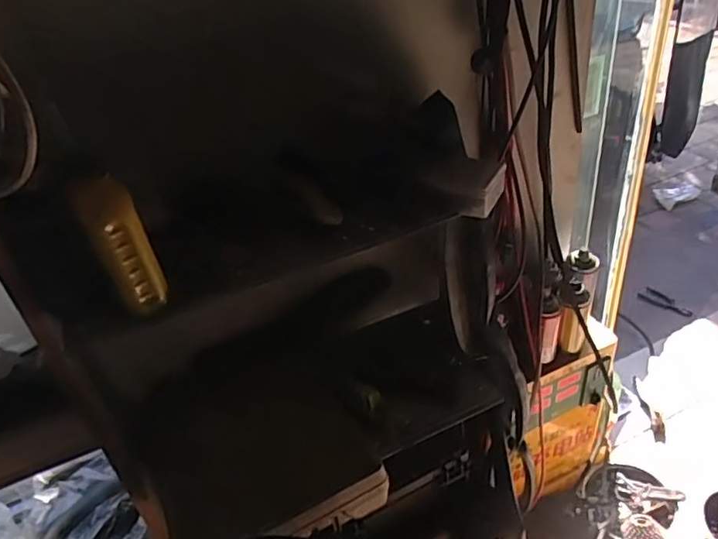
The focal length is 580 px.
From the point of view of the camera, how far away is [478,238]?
35.49 inches

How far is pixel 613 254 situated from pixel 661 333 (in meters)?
0.834

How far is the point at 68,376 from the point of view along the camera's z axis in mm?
680

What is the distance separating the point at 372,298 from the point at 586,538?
0.793 meters

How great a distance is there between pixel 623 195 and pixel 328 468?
2.956 ft

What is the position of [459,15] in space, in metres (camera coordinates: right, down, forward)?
(0.132, -0.332, 0.757)

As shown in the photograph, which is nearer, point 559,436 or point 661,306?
point 559,436

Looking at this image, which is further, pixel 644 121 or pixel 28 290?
pixel 644 121

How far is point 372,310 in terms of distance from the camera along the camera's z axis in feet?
3.206

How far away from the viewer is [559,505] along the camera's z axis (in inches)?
52.79

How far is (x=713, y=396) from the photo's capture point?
1743 millimetres

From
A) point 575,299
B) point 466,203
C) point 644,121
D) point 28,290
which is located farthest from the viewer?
point 644,121

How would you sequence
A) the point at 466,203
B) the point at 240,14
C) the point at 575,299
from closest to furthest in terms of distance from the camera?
the point at 466,203, the point at 240,14, the point at 575,299

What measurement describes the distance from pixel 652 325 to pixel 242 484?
170.0 cm

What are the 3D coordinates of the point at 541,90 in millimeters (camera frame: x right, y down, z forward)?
(266, -260, 835)

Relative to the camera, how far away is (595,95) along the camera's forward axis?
113.6cm

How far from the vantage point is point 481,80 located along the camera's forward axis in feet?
2.620

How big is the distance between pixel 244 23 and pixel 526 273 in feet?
2.023

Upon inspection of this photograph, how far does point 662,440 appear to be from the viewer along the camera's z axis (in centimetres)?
164.0

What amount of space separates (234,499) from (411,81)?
2.099ft

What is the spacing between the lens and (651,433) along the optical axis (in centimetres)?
165.6

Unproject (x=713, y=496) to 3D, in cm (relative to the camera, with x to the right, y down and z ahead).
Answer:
(88.2, 56.3, 139.9)

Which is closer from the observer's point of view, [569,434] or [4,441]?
[4,441]
